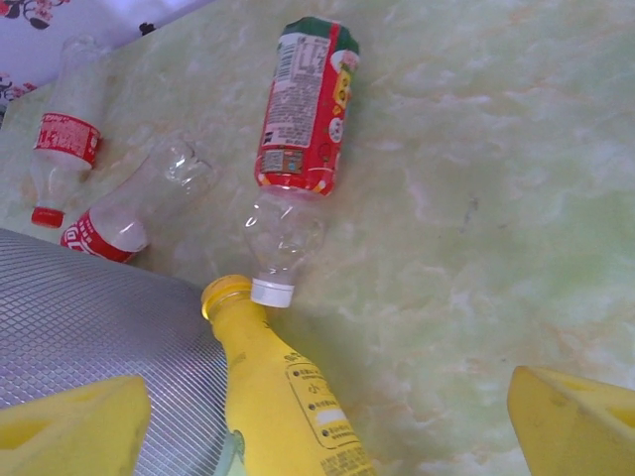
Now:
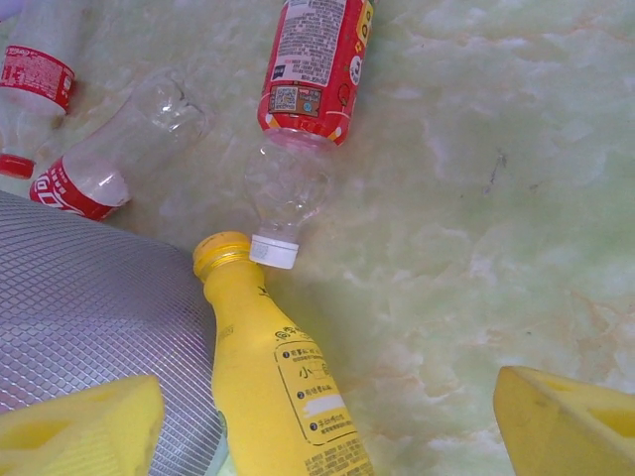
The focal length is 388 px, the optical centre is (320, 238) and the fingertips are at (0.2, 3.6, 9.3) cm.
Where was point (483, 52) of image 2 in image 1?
[454, 108]
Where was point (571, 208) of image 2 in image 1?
[536, 245]
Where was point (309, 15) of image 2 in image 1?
[291, 88]
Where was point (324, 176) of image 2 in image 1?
[317, 223]
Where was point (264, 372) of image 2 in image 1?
[277, 388]
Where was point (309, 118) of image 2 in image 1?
[294, 175]
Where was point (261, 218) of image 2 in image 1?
[260, 263]
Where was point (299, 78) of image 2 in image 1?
[284, 142]
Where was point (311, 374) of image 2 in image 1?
[318, 390]
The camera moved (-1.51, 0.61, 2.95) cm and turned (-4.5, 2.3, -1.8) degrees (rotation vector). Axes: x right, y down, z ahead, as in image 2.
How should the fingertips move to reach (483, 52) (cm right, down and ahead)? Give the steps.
In image 1: (454, 108)
Lens distortion: small
Corrected for the turn = (454, 108) rotated by (4.5, -2.3, 1.8) degrees = (445, 79)
Parallax in x = 445 - 483 = -38 px
Pixels from centre = 445 - 320 = 125 px
Depth = (focal length * move right - pixels from centre * move ahead) / parallax = (388 * (-1.51) - 125 * 2.95) / (-38) = (-585.88 - 368.75) / (-38) = -954.63 / (-38) = 25.1 cm
Right of the camera ~ 10.7 cm
Down from the camera ~ -12.2 cm
Offset = (right, down, depth) - fingertips = (10.7, -12.2, 25.1) - (0.2, 3.6, 9.3) = (10.5, -15.8, 15.8) cm
Would closing now pinch that exact spot? no
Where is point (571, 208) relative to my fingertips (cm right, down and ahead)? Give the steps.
In image 1: (536, 245)
Lens distortion: small
Corrected for the turn = (536, 245) rotated by (4.5, -2.3, 1.8) degrees = (516, 221)
Parallax in x = 516 - 571 = -55 px
Pixels from centre = 516 - 320 = 196 px
Depth = (focal length * move right - pixels from centre * move ahead) / parallax = (388 * (-1.51) - 196 * 2.95) / (-55) = (-585.88 - 578.2) / (-55) = -1164.08 / (-55) = 21.2 cm
Right of the camera ~ 14.0 cm
Down from the camera ~ -1.7 cm
Offset = (right, down, depth) - fingertips = (14.0, -1.7, 21.2) - (0.2, 3.6, 9.3) = (13.8, -5.3, 11.9) cm
Would closing now pinch that exact spot? no
